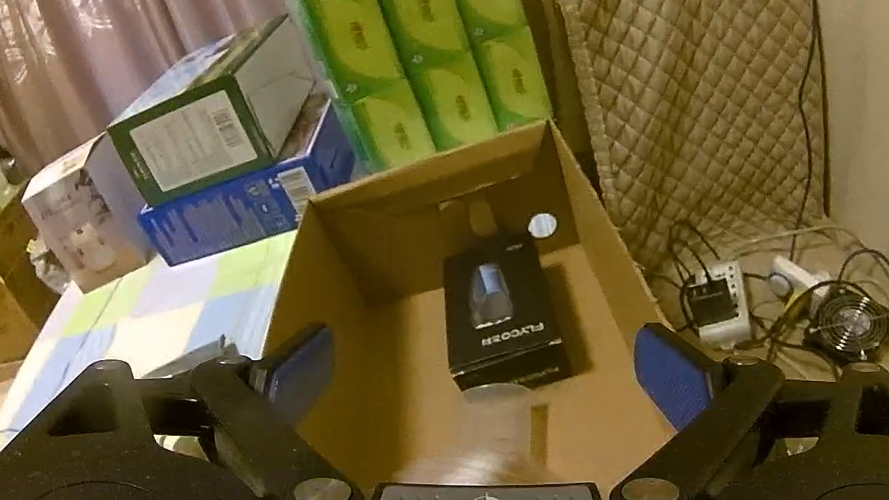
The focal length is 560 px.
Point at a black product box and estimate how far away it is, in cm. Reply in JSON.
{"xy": [501, 329], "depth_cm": 38.6}
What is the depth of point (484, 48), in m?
0.651
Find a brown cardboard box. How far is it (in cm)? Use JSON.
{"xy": [373, 241], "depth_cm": 47.8}
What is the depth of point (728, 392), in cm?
8.0
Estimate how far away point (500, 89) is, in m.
0.682
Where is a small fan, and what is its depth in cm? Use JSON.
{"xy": [850, 326], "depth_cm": 63.8}
